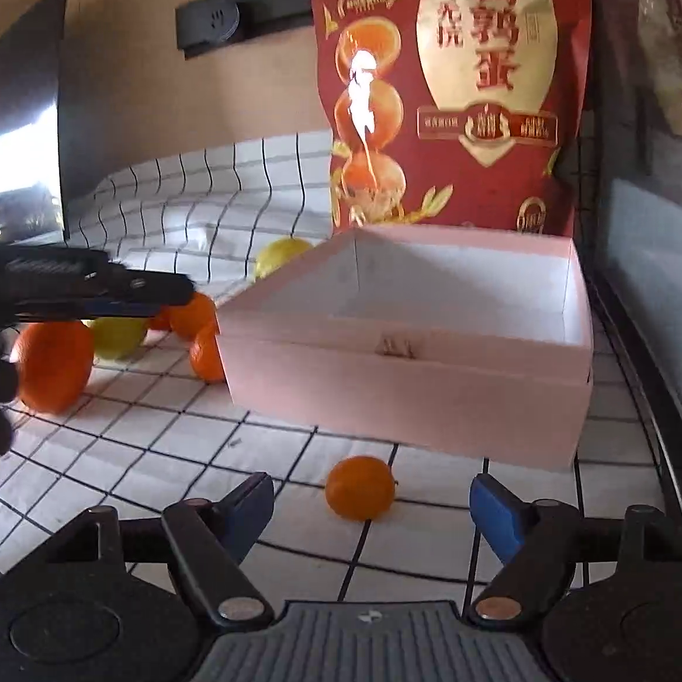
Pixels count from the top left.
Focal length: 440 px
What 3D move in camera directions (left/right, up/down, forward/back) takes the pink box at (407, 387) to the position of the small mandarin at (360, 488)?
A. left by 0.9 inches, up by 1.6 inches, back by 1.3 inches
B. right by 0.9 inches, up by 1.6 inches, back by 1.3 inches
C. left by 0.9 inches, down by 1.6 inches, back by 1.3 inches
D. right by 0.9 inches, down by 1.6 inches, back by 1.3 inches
C.
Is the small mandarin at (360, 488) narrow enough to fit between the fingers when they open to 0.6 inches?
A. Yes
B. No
B.
